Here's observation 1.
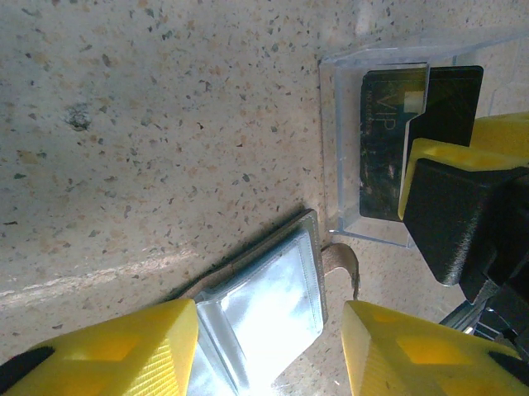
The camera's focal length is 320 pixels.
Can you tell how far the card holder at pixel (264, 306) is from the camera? 17.1cm
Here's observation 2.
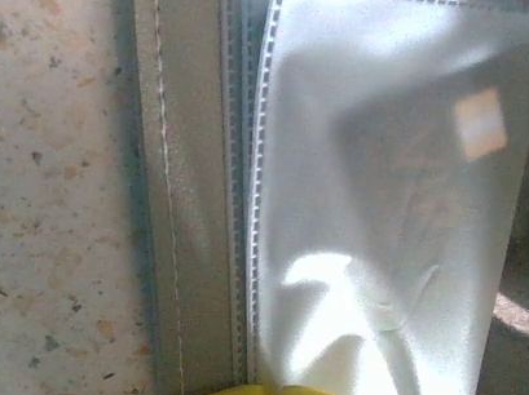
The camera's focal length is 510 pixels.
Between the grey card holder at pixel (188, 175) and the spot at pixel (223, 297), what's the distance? 2.2cm
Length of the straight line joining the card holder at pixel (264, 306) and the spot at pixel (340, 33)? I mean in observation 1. 14.5cm
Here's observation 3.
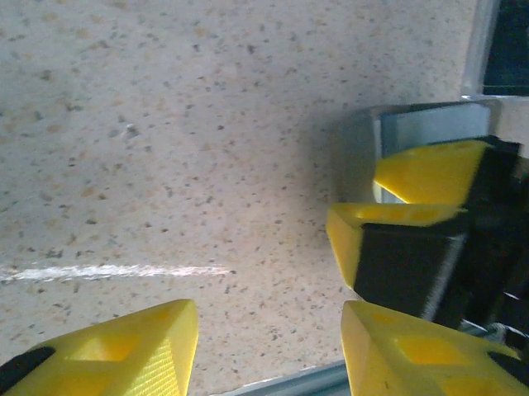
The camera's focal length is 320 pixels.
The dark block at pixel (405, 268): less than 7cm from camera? Nope
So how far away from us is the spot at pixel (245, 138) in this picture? 16.2cm
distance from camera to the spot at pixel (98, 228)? 13.2cm
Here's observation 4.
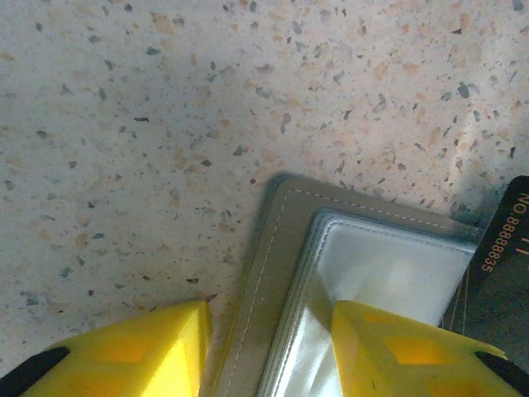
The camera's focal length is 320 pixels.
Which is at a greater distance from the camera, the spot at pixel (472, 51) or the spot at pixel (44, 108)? The spot at pixel (472, 51)
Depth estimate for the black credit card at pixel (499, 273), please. 9.2cm
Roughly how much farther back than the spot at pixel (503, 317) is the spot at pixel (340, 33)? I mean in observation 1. 5.3cm
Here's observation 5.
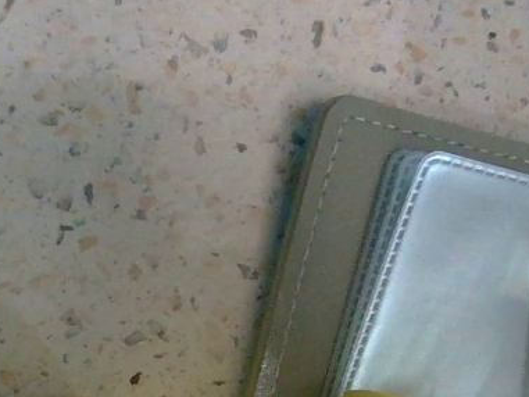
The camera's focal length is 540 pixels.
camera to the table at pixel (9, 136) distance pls 7.6cm
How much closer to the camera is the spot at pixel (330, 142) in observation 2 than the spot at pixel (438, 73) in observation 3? 16.3cm
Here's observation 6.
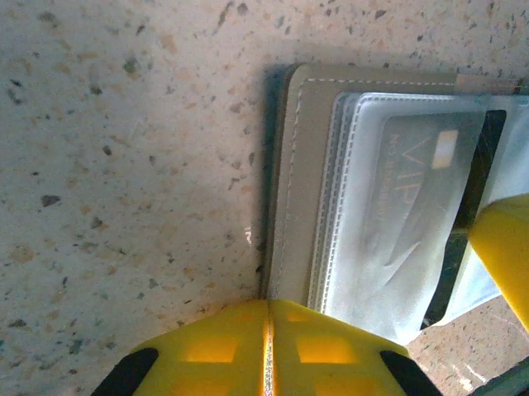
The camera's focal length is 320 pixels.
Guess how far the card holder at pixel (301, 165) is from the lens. 8.0cm
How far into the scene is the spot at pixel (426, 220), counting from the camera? 10.7cm
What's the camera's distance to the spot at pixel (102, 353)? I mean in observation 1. 6.9cm
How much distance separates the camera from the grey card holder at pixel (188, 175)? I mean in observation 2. 8.4cm
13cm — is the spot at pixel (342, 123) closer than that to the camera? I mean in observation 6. Yep
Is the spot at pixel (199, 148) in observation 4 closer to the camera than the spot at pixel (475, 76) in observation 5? Yep
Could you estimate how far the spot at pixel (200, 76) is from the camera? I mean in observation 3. 14.1cm
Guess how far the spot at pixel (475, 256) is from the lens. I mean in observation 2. 9.8cm
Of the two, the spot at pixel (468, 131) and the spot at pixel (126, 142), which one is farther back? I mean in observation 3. The spot at pixel (468, 131)
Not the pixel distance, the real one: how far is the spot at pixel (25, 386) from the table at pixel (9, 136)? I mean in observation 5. 3.9cm
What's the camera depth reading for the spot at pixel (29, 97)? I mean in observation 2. 7.4cm
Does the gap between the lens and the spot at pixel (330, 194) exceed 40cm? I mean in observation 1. Nope
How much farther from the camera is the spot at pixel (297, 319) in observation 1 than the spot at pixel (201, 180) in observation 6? 12.3cm
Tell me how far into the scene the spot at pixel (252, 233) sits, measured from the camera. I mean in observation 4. 8.9cm
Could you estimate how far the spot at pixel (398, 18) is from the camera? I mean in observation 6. 8.5cm
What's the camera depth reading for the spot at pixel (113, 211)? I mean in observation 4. 7.9cm
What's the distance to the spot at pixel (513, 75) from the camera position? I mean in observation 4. 9.5cm
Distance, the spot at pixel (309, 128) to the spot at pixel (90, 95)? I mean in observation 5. 3.7cm
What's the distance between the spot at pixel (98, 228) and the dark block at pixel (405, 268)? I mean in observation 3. 12.5cm
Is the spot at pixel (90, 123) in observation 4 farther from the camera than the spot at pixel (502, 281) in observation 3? Nope
